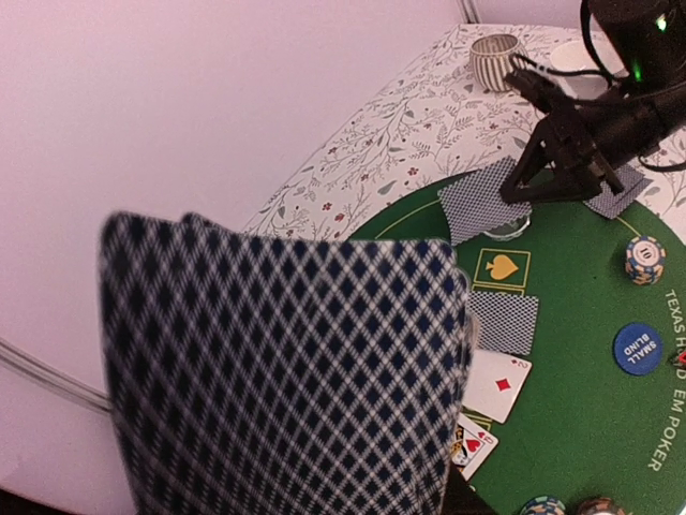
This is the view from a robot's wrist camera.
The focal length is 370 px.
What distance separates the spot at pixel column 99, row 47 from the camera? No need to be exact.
15in
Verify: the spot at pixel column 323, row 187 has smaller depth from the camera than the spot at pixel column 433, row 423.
no
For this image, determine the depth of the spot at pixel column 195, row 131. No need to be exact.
21in
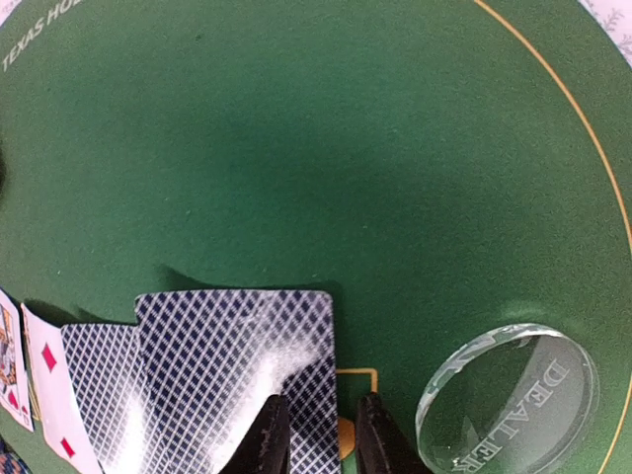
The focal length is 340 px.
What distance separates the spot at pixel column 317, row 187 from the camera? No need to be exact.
4in
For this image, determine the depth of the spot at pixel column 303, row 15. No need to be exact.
3in
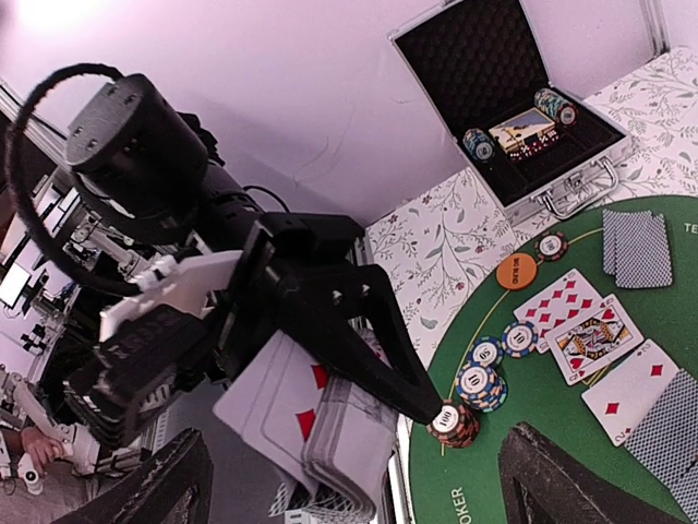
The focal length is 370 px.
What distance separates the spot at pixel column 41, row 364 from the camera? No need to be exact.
92in
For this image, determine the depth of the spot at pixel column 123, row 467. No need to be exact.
25in
